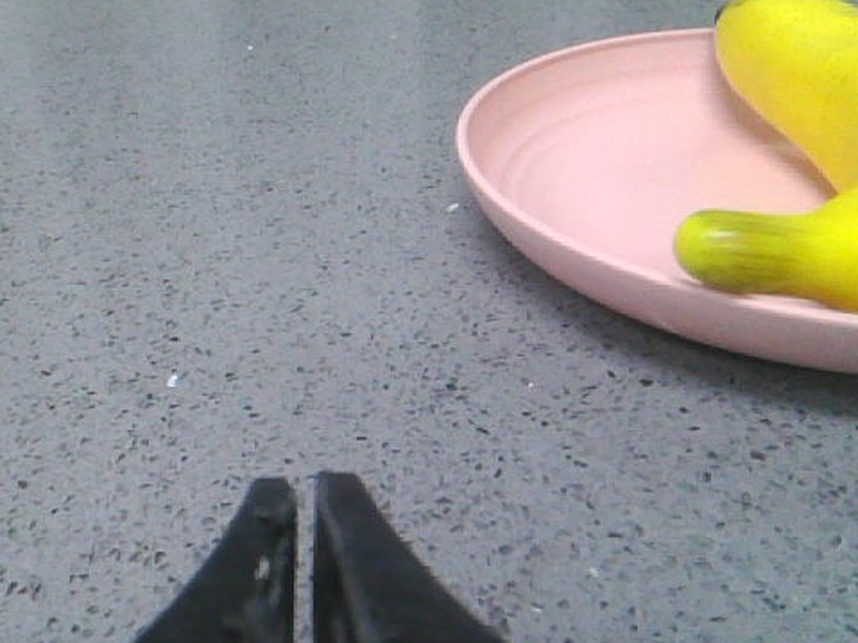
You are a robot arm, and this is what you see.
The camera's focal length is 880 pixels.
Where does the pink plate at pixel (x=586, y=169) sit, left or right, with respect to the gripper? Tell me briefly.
Hmm, right.
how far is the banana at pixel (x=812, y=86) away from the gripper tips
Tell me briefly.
23.7 cm.
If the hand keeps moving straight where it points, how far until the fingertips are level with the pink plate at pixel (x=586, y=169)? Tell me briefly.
It's 20.1 cm.
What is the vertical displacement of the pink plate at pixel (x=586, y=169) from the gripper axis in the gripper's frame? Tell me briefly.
Jog 1.8 cm up.
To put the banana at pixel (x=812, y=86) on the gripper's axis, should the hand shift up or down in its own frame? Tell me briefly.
Shift up.
